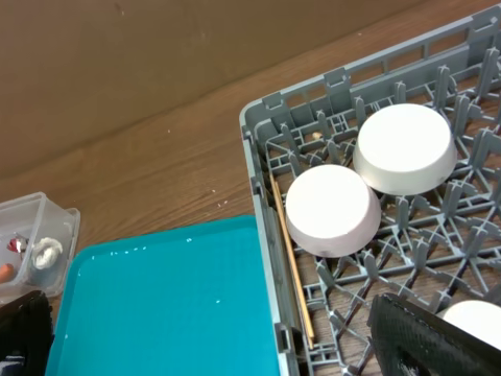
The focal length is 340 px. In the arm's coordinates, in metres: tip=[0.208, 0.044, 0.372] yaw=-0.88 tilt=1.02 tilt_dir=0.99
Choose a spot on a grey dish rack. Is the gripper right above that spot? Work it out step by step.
Grey dish rack: pixel (456, 250)
Spot straight below the gripper: (349, 365)
Error right in the image ≈ 0.140 m
Error up in the image ≈ 0.116 m
Image right, in the arm's axes = (cos(yaw), sin(yaw)) = (cos(-0.88), sin(-0.88)) = (0.637, -0.771)
Image up, in the arm's axes = (-sin(yaw), cos(yaw)) = (0.771, 0.637)
Move = error right * image right + error up * image up = 0.140 * (0.637, -0.771) + 0.116 * (0.771, 0.637) = (0.179, -0.034) m
Goal = tip + move = (0.208, 0.044) + (0.179, -0.034) = (0.387, 0.010) m
Length of the move = sqrt(0.179^2 + (-0.034)^2) = 0.182 m
Lined up (within 0.02 m)? 0.182 >= 0.02, so no
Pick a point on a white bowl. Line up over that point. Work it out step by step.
White bowl: pixel (405, 155)
Spot straight below the gripper: (349, 365)
Error right in the image ≈ 0.109 m
Error up in the image ≈ 0.211 m
Image right, in the arm's axes = (cos(yaw), sin(yaw)) = (cos(-0.88), sin(-0.88)) = (0.637, -0.771)
Image up, in the arm's axes = (-sin(yaw), cos(yaw)) = (0.771, 0.637)
Move = error right * image right + error up * image up = 0.109 * (0.637, -0.771) + 0.211 * (0.771, 0.637) = (0.232, 0.050) m
Goal = tip + move = (0.208, 0.044) + (0.232, 0.050) = (0.440, 0.094) m
Length of the move = sqrt(0.232^2 + 0.050^2) = 0.237 m
Lined up to begin with (within 0.02 m)? 0.237 >= 0.02, so no
